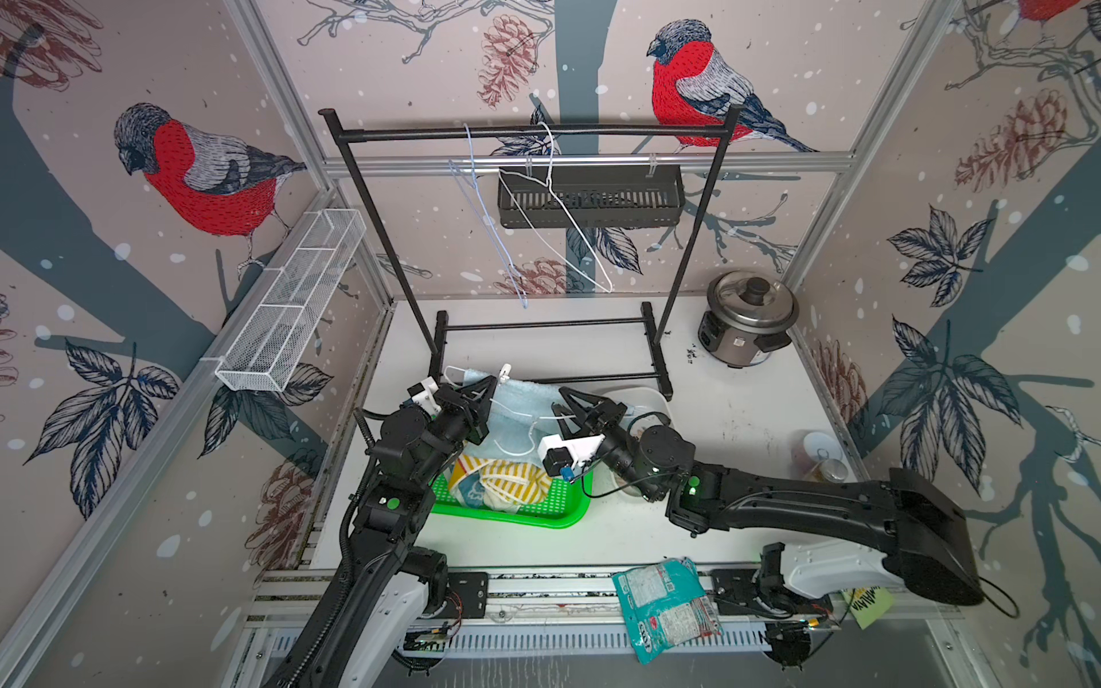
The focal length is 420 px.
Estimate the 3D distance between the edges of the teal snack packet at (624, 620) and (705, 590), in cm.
14.8
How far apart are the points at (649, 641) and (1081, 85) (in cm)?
96.8
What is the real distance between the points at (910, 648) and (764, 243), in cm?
90.3
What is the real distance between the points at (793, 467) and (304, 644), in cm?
90.7
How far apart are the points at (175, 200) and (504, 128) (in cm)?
50.0
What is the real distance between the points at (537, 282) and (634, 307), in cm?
29.8
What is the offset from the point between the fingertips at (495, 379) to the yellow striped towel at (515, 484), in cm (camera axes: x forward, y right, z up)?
9.1, 2.6, -21.7
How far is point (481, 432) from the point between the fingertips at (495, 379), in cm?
9.7
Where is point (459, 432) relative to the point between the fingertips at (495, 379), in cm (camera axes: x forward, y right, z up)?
-9.0, -4.0, -7.0
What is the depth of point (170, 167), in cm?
61.2
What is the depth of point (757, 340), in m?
0.956
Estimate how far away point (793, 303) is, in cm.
95.8
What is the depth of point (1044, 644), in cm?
60.0
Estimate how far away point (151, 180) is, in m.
0.586
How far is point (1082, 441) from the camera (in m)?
0.529
